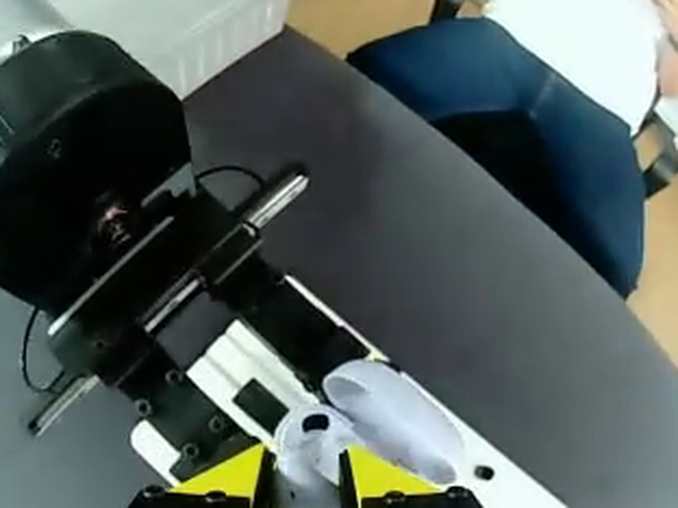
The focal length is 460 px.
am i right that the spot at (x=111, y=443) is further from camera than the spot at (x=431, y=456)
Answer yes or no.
yes
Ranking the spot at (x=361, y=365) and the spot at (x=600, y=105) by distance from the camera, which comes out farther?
spot at (x=600, y=105)
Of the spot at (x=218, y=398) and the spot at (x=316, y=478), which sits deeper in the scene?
spot at (x=218, y=398)
